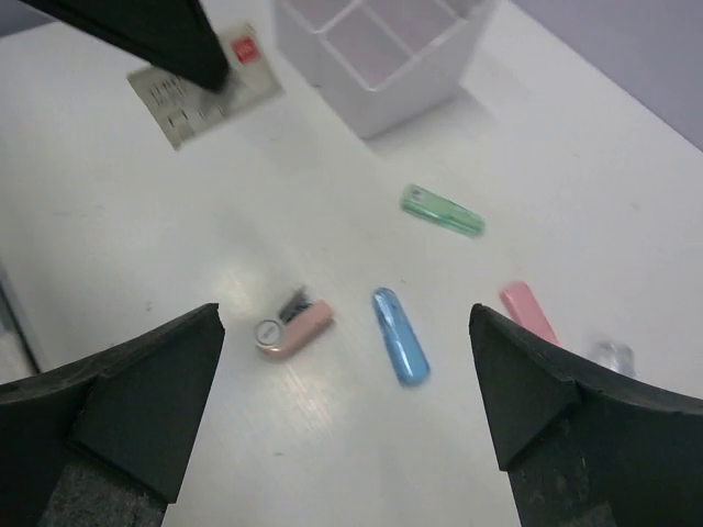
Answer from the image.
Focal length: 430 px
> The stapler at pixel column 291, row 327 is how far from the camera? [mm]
344 millimeters
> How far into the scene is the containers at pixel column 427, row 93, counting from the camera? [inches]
18.4 inches
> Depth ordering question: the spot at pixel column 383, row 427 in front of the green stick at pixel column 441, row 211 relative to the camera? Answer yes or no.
yes
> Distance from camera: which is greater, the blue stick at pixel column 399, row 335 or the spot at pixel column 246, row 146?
the spot at pixel column 246, row 146
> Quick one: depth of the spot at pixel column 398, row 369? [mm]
352 millimeters
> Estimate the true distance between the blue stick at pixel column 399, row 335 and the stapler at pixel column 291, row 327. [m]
0.089 meters
